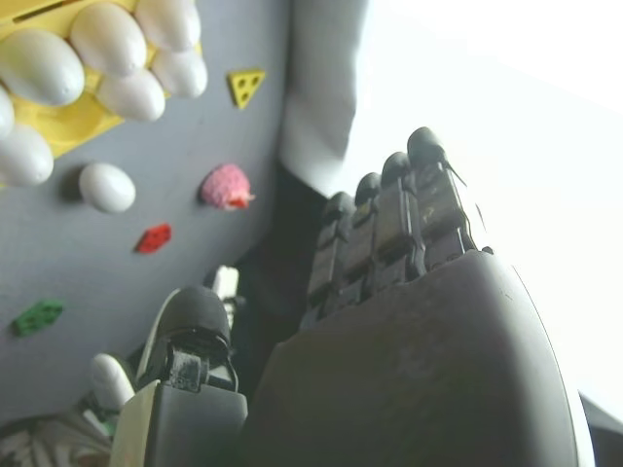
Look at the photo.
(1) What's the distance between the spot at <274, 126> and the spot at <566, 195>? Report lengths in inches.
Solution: Between the spot at <274, 126> and the spot at <566, 195>, the distance is 15.2 in.
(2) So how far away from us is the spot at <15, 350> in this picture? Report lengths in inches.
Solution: Looking through the camera, the spot at <15, 350> is about 13.8 in away.
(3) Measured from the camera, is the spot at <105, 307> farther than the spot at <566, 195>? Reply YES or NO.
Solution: YES
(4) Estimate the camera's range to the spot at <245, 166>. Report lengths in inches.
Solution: The spot at <245, 166> lies at roughly 19.2 in from the camera.
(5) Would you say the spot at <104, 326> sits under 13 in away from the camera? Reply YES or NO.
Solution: NO
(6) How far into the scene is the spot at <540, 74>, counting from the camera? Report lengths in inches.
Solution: In camera coordinates, the spot at <540, 74> has a depth of 10.8 in.
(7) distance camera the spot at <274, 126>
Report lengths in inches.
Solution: The camera is separated from the spot at <274, 126> by 18.8 in.
